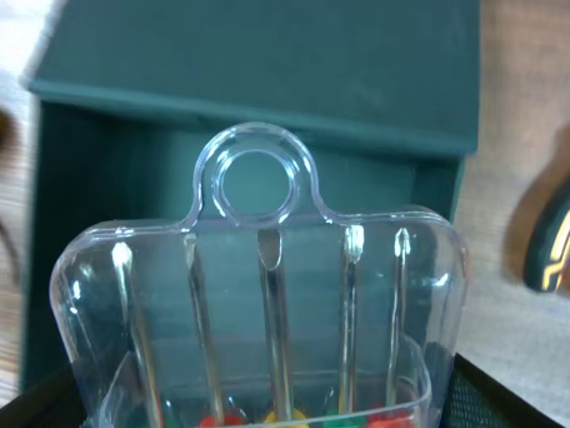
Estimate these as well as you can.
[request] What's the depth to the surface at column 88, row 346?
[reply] 7.0 cm.
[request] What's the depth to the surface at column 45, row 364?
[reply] 21.7 cm.
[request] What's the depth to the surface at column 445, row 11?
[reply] 19.8 cm.
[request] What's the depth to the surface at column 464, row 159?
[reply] 17.5 cm.
